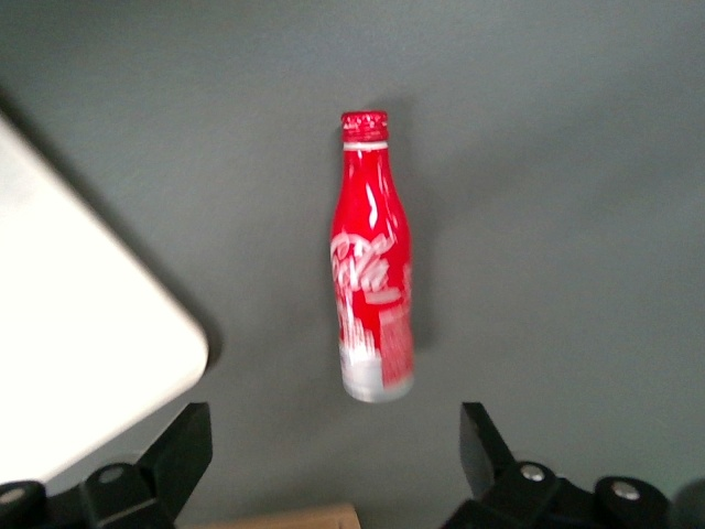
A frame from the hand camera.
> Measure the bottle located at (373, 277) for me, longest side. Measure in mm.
Approximately 188 mm.
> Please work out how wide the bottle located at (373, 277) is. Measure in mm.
I'd put it at 51 mm.
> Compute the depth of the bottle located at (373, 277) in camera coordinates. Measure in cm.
The depth is 26.0 cm.
